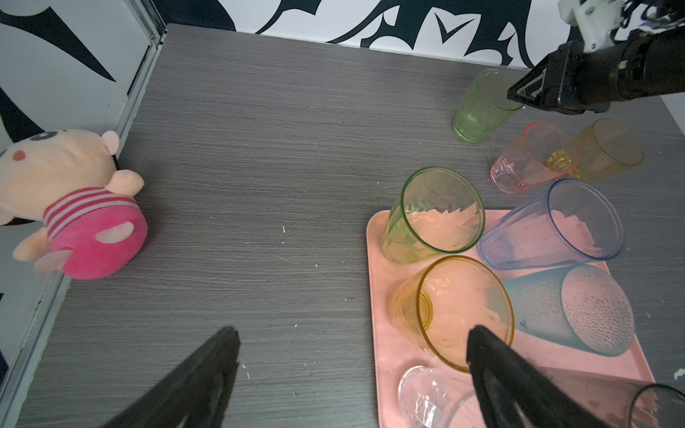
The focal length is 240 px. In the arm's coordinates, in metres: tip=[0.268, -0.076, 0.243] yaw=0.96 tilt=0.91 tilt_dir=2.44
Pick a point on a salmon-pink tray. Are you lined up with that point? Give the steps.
Salmon-pink tray: pixel (398, 354)
Going straight down, the gripper lands at: (325, 331)
Gap right in the image ≈ 0.092 m
Gap up in the image ≈ -0.026 m
Image right, in the arm's axes = (cos(yaw), sin(yaw)) = (cos(0.96), sin(0.96)) = (0.574, 0.819)
Image up, in the arm's axes = (-sin(yaw), cos(yaw)) = (-0.819, 0.574)
Move = gap right * image right + gap up * image up = 0.092 * (0.574, 0.819) + (-0.026) * (-0.819, 0.574) = (0.074, 0.060) m
Target = tip + move = (0.268, -0.076) + (0.074, 0.060) = (0.342, -0.016) m
Length of the move = sqrt(0.074^2 + 0.060^2) = 0.095 m
Lined up (within 0.02 m)? 0.095 >= 0.02, so no
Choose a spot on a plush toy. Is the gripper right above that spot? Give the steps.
Plush toy: pixel (72, 204)
Going straight down, the gripper lands at: (325, 331)
Gap right in the image ≈ -0.272 m
Gap up in the image ≈ 0.115 m
Image right, in the arm's axes = (cos(yaw), sin(yaw)) = (cos(0.96), sin(0.96)) = (0.574, 0.819)
Image up, in the arm's axes = (-sin(yaw), cos(yaw)) = (-0.819, 0.574)
Move = gap right * image right + gap up * image up = -0.272 * (0.574, 0.819) + 0.115 * (-0.819, 0.574) = (-0.250, -0.157) m
Target = tip + move = (0.268, -0.076) + (-0.250, -0.157) = (0.018, -0.233) m
Length of the move = sqrt((-0.250)^2 + (-0.157)^2) = 0.295 m
Lined up (within 0.02 m)? 0.295 >= 0.02, so no
